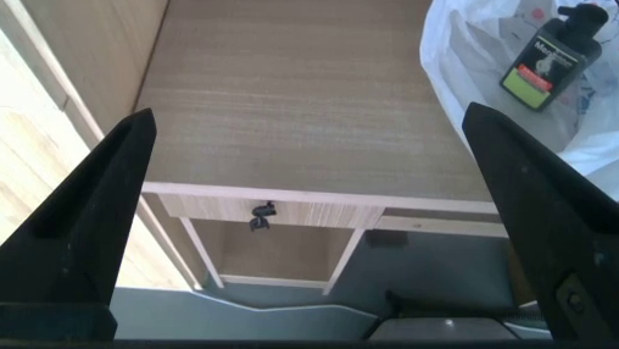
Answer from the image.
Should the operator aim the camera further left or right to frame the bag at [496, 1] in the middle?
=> right
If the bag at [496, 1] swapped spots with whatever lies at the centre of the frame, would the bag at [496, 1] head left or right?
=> left
